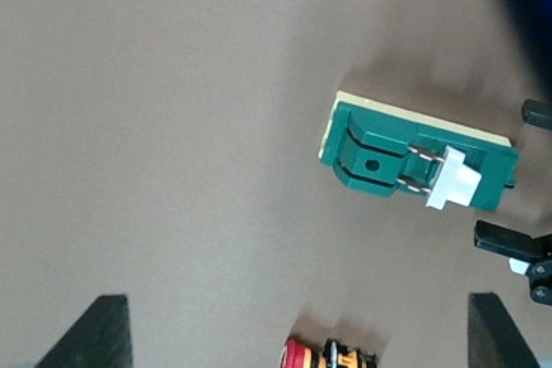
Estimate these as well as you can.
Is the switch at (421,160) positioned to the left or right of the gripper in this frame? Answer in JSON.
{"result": "right"}
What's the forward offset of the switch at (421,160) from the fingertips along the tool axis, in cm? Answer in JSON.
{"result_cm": 19.2}
